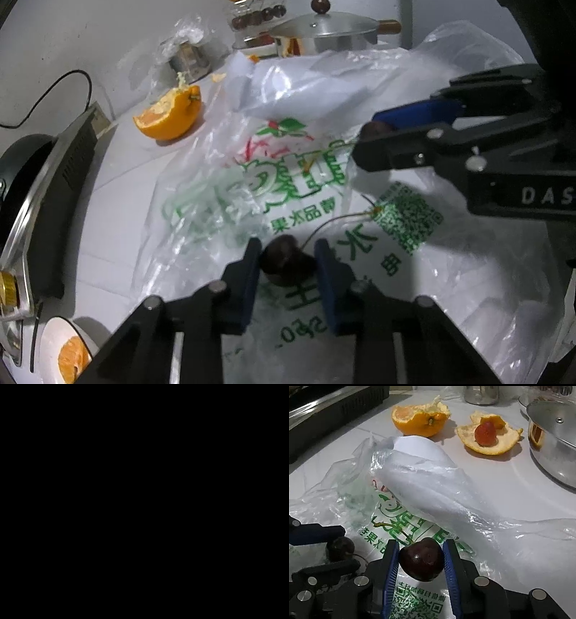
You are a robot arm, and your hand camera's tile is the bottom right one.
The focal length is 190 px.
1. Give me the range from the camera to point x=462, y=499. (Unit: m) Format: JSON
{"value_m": 0.122}
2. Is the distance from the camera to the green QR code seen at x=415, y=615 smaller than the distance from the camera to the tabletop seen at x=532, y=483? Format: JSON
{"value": true}
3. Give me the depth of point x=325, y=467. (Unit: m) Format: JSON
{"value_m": 0.285}
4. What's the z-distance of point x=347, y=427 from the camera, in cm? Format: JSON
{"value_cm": 39.0}
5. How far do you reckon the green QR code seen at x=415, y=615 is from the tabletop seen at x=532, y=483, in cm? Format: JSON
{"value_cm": 19.3}
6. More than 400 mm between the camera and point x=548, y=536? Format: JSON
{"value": false}
